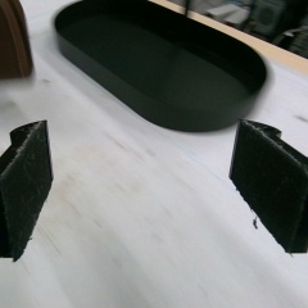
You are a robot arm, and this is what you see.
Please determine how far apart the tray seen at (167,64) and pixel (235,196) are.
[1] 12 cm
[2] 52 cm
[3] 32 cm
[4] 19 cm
4
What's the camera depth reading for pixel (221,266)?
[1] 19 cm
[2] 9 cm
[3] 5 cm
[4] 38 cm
1
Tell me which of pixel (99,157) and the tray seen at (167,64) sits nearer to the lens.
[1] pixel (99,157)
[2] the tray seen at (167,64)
1
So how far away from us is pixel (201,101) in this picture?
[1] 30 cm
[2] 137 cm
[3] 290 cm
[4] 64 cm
1
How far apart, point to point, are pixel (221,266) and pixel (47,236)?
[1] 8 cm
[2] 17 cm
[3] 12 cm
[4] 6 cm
3
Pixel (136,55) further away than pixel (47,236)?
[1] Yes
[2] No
1
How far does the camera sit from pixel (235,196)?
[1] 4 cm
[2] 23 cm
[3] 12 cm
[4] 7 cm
2
